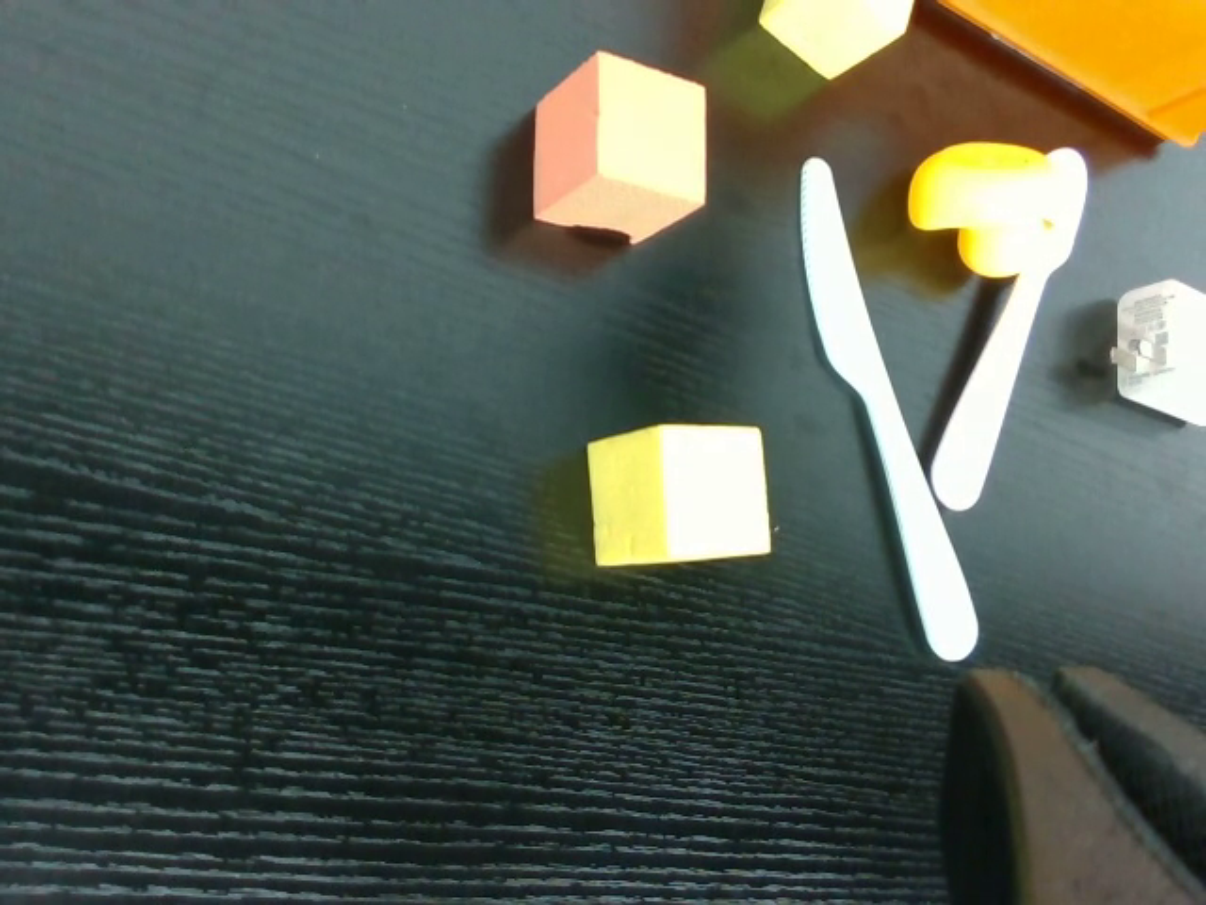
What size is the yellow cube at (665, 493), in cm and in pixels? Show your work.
Real size ≈ 5.1 cm
Opposite edges: (593, 499), (765, 486)
Size in the image = √((765 − 593)² + (499 − 486)²) = 172 px
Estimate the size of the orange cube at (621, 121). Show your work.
Real size ≈ 4.9 cm
Opposite edges: (618, 230), (624, 58)
Size in the image = √((624 − 618)² + (230 − 58)²) = 172 px
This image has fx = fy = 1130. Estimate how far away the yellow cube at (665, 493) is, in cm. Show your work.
Distance = focal length × real size / size in the image = 1130 × 5.1 / 172 = 33.5 cm
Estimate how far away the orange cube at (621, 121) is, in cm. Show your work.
Distance = focal length × real size / size in the image = 1130 × 4.9 / 172 = 32.2 cm
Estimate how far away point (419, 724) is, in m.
0.302
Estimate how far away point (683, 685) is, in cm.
34.9
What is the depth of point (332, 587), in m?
0.295
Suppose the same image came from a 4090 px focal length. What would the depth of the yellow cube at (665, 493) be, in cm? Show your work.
Distance = focal length × real size / size in the image = 4090 × 5.1 / 172 = 121.3 cm
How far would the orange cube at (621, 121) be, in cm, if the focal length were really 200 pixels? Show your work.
Distance = focal length × real size / size in the image = 200 × 4.9 / 172 = 5.7 cm
